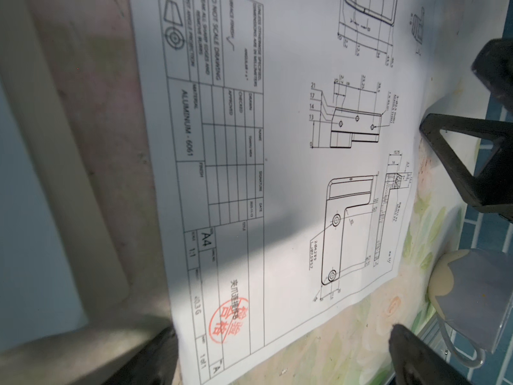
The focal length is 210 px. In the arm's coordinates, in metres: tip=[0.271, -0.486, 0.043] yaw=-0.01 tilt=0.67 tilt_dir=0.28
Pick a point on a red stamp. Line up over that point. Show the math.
Red stamp: pixel (230, 320)
Going straight down, the gripper lands at: (248, 298)
Offset right in the image ≈ -0.011 m
Offset up in the image ≈ -0.007 m
Image right, in the arm's axes = (cos(yaw), sin(yaw)) = (cos(-0.01), sin(-0.01)) = (1.000, -0.010)
Image up, in the arm's axes = (-sin(yaw), cos(yaw)) = (0.010, 1.000)
Move = offset right × image right + offset up × image up = -0.011 × (1.000, -0.010) + (-0.007) × (0.010, 1.000) = (-0.011, -0.007) m
Target = tip + move = (0.271, -0.486) + (-0.011, -0.007) = (0.260, -0.493) m
Distance to move = √((-0.011)² + (-0.007)²) = 0.013 m
Lined up before moving (within 0.02 m)? 0.013 < 0.02, so yes
